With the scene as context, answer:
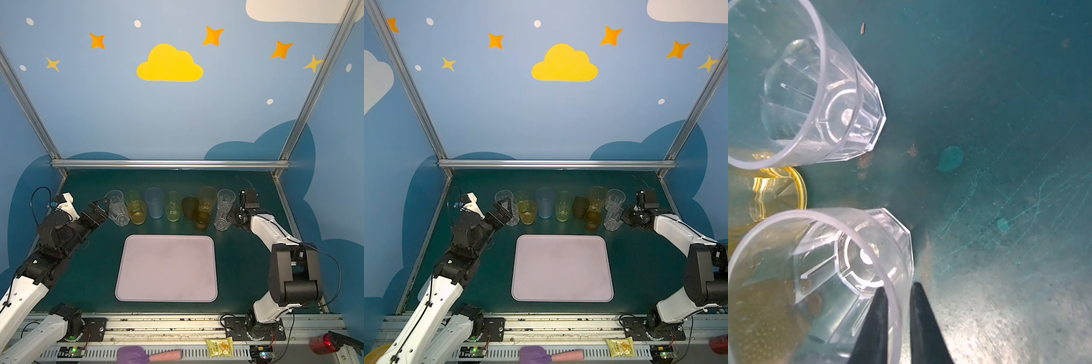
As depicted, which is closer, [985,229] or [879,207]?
[985,229]

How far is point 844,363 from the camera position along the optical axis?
0.383 ft

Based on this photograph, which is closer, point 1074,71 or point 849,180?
point 1074,71

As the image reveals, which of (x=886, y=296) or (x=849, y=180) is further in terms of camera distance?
(x=849, y=180)

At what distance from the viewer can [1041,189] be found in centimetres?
15.1

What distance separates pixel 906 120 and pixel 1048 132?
0.094m

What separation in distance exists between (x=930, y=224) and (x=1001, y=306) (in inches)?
2.61

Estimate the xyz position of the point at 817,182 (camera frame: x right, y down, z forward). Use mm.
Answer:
(-82, 0, 198)

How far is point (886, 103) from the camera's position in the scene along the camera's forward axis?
178 mm

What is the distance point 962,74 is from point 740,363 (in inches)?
7.59

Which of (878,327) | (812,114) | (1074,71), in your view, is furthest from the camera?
(1074,71)

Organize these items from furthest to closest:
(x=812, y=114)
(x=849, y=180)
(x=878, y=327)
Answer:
(x=849, y=180)
(x=812, y=114)
(x=878, y=327)

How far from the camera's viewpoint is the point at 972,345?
0.166 meters

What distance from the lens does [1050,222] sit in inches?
5.93

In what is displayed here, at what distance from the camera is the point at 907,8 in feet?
0.561

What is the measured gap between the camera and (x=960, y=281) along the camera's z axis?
167 mm

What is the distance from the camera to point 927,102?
0.555 ft

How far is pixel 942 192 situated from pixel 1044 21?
12.3 cm

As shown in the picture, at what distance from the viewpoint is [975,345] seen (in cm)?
16.5

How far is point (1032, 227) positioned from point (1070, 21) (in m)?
0.123

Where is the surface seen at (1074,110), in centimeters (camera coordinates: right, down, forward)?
(10.0, -4.1, 14.5)

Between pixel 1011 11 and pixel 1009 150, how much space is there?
3.44 inches

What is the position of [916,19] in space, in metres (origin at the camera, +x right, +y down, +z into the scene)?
(0.004, -0.117, 0.170)
